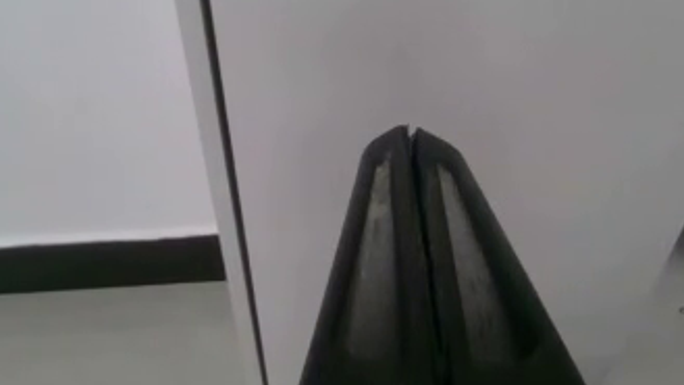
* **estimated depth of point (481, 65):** 10.9 inches.
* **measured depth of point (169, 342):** 29.4 inches.
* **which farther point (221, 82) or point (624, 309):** Point (624, 309).
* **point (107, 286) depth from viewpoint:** 30.8 inches.
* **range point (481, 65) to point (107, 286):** 24.5 inches.
